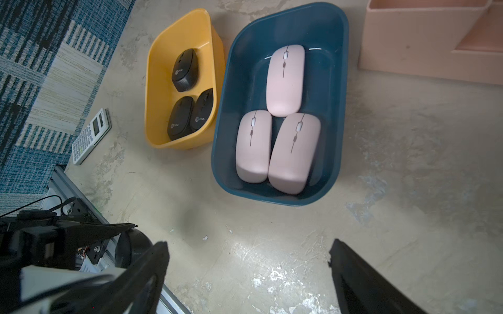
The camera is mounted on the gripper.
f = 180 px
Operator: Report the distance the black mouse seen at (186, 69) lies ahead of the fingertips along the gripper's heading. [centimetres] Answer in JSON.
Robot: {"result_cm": 34.2}
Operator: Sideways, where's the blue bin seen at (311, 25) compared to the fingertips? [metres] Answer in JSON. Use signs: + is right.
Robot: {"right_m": 0.087}
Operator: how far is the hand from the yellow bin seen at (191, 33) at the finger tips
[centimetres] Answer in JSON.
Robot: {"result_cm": 41.9}
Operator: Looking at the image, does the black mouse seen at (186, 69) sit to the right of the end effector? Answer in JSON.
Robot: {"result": false}
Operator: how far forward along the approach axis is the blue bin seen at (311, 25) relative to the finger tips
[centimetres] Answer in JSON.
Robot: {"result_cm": 23.7}
